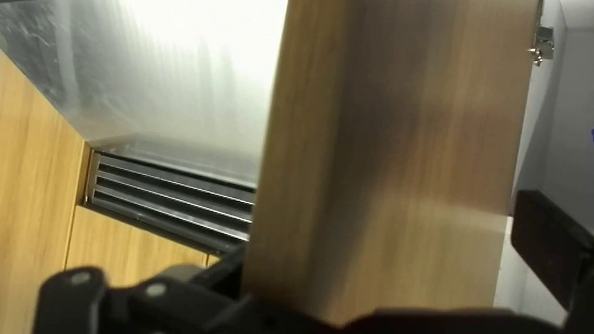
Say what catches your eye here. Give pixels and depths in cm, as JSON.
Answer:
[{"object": "metal range hood", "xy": [163, 61], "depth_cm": 57.1}, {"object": "metal hinge", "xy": [542, 42], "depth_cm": 48.6}]

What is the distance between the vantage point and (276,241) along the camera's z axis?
10.6 centimetres

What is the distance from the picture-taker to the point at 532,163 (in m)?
0.69

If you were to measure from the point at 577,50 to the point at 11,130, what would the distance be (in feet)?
4.07

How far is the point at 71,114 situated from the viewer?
0.90 m

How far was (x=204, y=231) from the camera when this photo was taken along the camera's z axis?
825 millimetres

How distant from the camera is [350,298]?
127mm

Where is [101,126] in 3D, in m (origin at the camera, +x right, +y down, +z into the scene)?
(-0.375, -0.078, 0.883)

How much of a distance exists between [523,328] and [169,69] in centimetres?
55.6

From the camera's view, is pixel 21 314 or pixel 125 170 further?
pixel 21 314

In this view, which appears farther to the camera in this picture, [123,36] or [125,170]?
[125,170]

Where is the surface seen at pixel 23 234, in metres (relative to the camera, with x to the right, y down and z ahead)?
(-0.643, 0.159, 1.089)

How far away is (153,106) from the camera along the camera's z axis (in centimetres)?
70.0

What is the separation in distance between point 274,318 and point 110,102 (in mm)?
749

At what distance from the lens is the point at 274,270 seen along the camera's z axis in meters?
0.10

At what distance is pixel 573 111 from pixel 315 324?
2.561 feet

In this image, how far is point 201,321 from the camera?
3.64 inches

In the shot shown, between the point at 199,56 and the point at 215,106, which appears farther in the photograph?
the point at 215,106
